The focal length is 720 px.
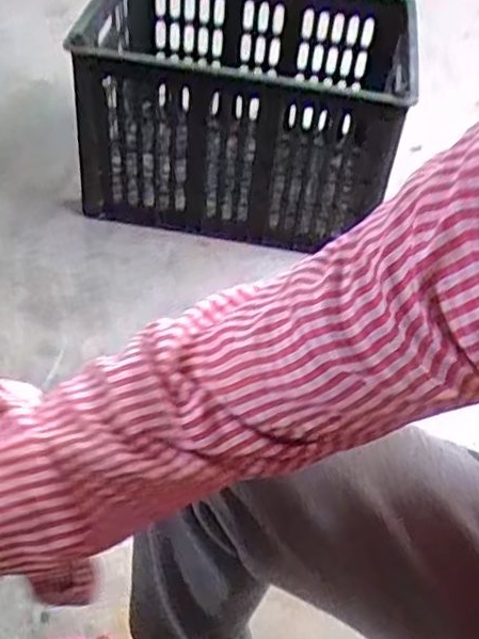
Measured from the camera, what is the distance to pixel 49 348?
102.2 cm

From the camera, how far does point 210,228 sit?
1192mm

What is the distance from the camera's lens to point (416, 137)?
1511mm

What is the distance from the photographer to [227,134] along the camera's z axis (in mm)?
1166

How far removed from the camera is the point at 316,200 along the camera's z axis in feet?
3.787

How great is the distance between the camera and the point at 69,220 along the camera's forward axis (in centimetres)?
117.6

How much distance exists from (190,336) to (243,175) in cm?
88.5

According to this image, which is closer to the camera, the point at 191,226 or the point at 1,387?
the point at 1,387

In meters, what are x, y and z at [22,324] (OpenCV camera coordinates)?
(-0.312, 0.008, 1.041)

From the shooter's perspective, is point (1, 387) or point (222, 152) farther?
point (222, 152)

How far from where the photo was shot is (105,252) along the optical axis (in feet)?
3.751

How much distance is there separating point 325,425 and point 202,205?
94.3 cm

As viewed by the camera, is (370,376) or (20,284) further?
(20,284)

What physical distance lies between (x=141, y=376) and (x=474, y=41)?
1.652 metres

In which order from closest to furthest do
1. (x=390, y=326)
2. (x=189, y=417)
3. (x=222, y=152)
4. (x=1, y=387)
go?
(x=390, y=326), (x=189, y=417), (x=1, y=387), (x=222, y=152)

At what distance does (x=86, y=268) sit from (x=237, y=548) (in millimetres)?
742

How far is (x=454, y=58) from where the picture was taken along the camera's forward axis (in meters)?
1.692

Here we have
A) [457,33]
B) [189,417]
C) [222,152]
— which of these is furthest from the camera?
[457,33]

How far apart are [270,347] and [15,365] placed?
774 mm

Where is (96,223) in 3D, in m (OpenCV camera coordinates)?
(-0.227, -0.152, 1.158)

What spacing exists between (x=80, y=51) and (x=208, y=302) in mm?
797

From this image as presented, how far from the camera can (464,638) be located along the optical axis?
1.443ft

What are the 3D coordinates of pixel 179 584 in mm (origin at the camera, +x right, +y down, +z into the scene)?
(-43, 189, 502)
